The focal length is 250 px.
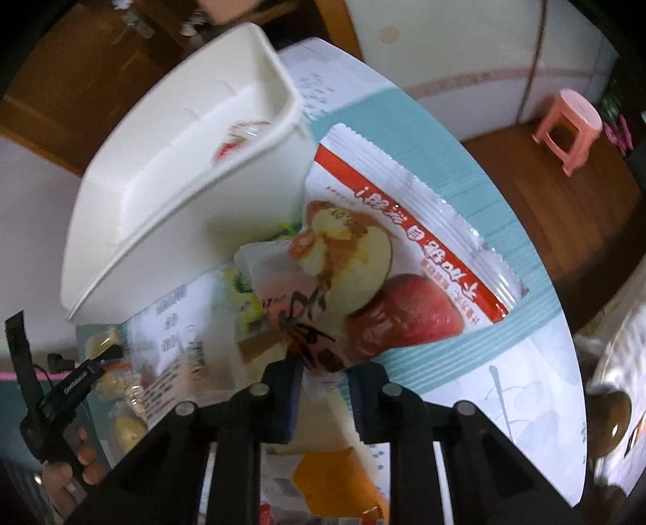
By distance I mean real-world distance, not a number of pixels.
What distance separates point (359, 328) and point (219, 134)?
26.9 cm

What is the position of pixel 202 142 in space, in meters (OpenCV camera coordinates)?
(-0.147, -0.164, 0.240)

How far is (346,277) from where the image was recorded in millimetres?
88

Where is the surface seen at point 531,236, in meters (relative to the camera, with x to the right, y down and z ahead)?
(0.765, -0.153, 0.665)

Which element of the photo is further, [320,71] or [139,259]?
[320,71]

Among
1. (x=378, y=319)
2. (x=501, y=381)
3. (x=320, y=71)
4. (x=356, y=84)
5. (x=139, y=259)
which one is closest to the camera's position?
(x=378, y=319)

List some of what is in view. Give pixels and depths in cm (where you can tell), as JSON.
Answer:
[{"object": "pink stool", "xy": [569, 121]}, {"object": "white bin", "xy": [182, 194], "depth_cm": 10.1}, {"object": "orange packet", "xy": [335, 481]}]

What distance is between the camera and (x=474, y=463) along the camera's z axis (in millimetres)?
42

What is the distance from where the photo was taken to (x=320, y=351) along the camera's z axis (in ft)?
0.301

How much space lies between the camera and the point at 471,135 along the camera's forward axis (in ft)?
2.536

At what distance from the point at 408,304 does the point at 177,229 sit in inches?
5.12

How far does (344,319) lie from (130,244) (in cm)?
13.1

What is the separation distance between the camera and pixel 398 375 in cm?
13.3

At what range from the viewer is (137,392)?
6.34 inches

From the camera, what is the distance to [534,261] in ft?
0.386

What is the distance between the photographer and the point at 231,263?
18.5 cm

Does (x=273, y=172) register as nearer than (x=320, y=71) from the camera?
Yes

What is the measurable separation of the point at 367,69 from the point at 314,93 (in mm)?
67
